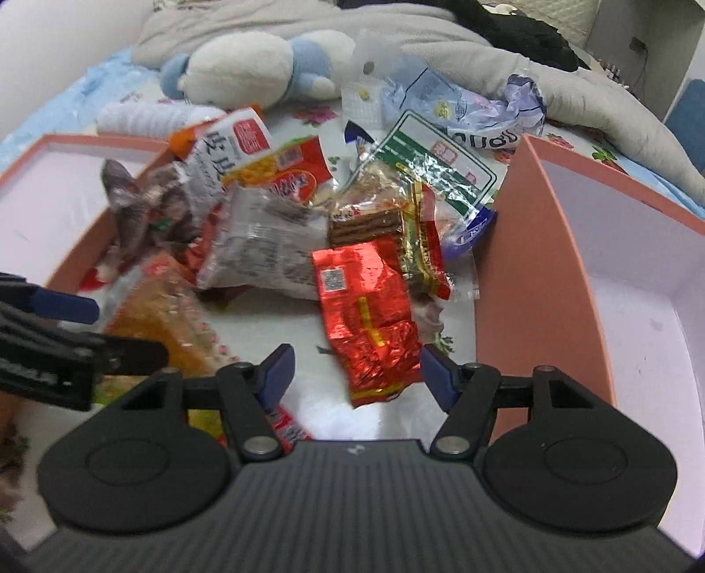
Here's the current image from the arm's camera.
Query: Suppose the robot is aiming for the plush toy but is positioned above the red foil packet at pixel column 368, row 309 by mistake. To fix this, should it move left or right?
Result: left
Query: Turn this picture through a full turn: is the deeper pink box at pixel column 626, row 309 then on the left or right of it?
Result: right
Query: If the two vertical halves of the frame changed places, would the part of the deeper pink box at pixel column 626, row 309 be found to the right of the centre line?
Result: no
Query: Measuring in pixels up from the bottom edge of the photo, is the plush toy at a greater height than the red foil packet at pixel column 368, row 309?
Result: yes
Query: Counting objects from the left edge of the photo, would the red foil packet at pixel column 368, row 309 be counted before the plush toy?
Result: no
